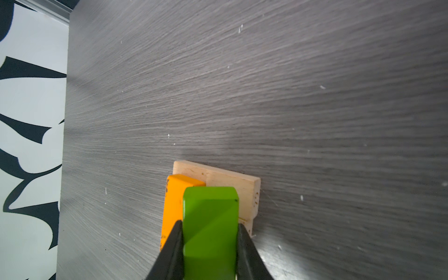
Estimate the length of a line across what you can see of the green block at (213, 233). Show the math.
Actual span ≈ 2.7 cm
Endpoints: (182, 233), (237, 233)
Span in pixels = 237 − 182 = 55 px
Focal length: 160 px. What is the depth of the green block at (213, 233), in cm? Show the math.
Depth = focal length × actual span ÷ span in pixels = 160 × 2.7 ÷ 55 = 7.9 cm
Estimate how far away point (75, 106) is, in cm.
35.0
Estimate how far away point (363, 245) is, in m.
0.078
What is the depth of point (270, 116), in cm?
10.6
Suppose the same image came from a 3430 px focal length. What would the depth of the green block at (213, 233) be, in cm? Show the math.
Depth = focal length × actual span ÷ span in pixels = 3430 × 2.7 ÷ 55 = 168.4 cm
